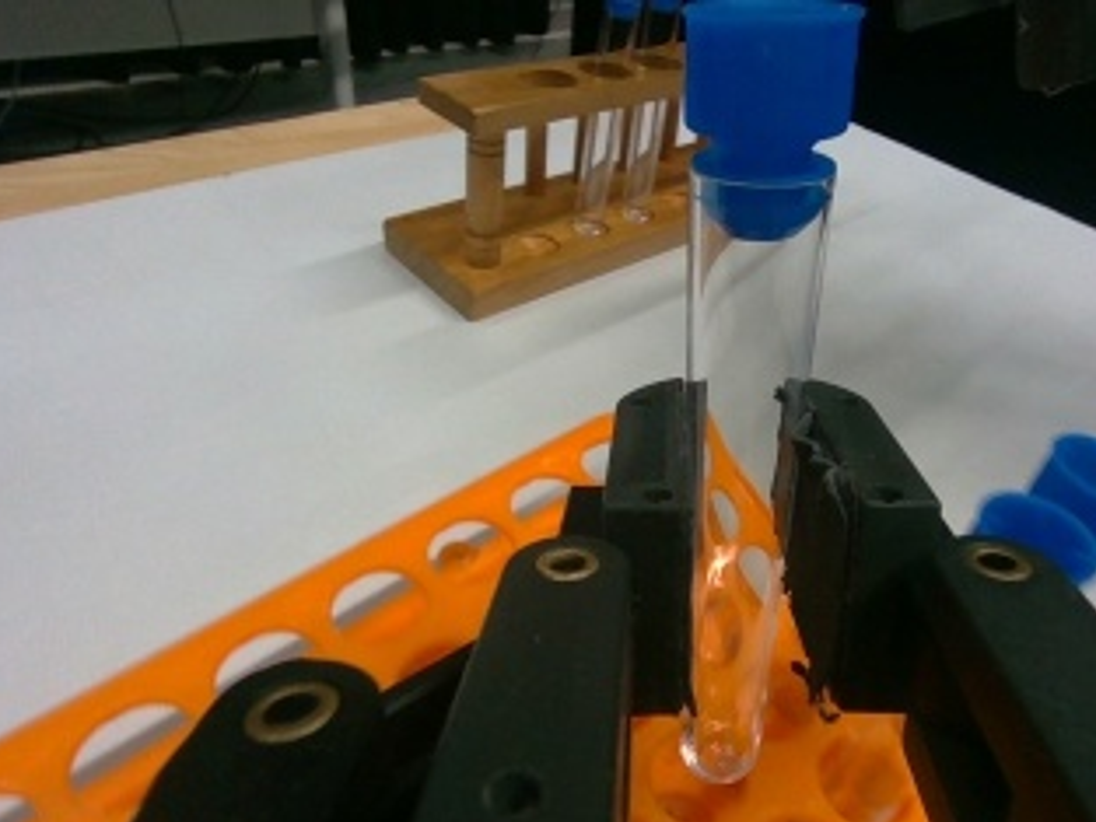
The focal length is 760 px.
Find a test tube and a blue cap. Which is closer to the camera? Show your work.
Test tube: at (618, 64), depth ~ 31.3 cm
Blue cap: at (772, 50), depth ~ 5.6 cm
Compare the depths: 5.6 < 31.3
Closer: blue cap
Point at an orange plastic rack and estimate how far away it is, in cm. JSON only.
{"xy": [807, 785], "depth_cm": 14.0}
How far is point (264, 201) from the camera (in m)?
0.356
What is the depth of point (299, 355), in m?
0.280
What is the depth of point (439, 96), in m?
0.266
